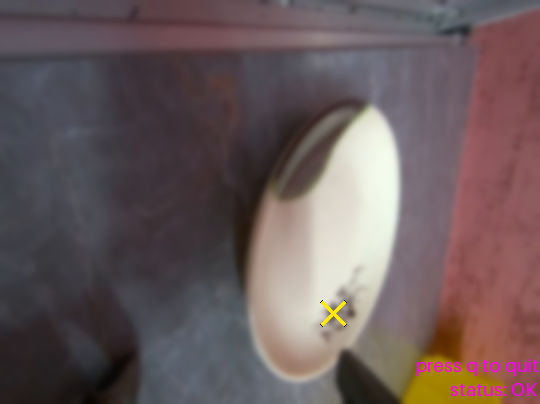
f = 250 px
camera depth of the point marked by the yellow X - 18 cm
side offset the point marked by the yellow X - right: 7 cm
